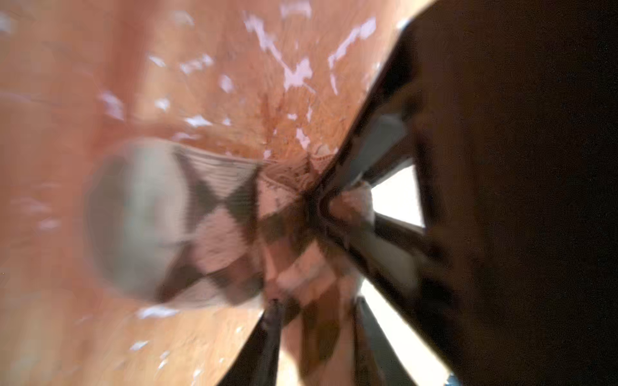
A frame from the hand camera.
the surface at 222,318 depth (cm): 13.1
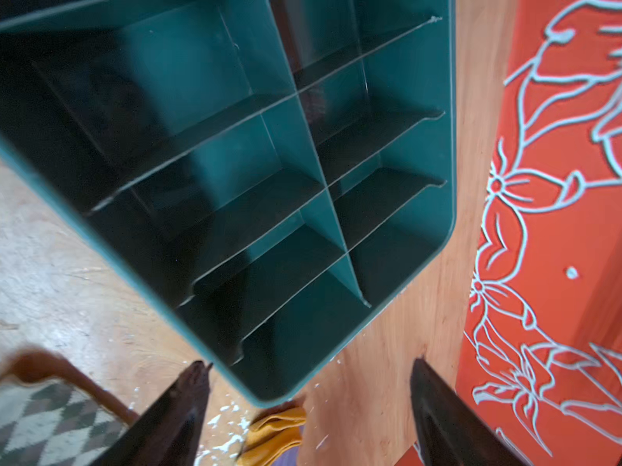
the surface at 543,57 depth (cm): 35.8
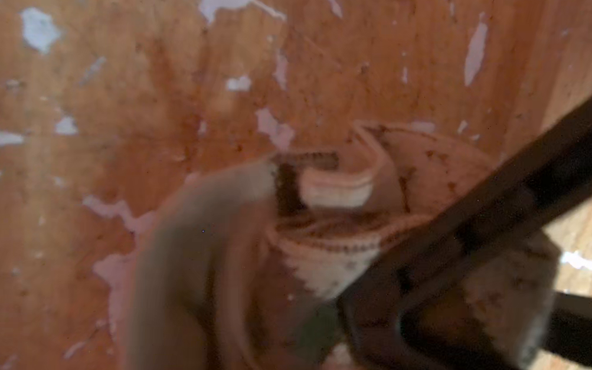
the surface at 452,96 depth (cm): 9.6
